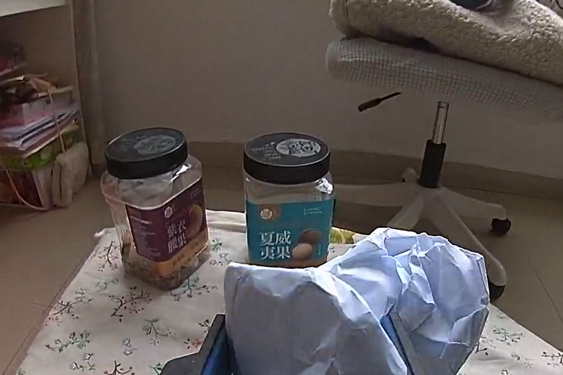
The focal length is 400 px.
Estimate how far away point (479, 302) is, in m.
0.121
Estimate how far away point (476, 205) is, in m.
1.026
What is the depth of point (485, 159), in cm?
130.9
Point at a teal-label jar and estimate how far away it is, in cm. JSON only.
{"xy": [288, 187], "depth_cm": 39.7}
